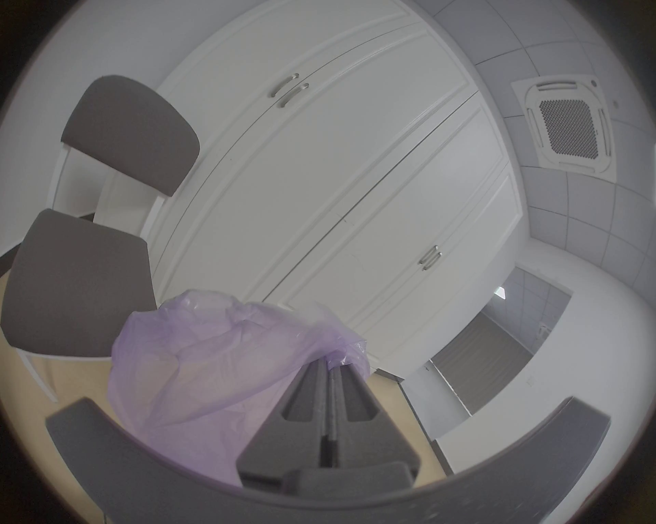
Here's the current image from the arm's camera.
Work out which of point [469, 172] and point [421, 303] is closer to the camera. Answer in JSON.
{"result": "point [469, 172]"}

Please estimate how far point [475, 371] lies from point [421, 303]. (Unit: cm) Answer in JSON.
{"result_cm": 705.2}

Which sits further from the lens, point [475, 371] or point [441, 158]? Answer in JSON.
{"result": "point [475, 371]"}

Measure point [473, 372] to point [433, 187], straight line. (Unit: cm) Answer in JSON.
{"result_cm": 746.6}

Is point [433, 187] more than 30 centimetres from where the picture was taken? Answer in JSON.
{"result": true}

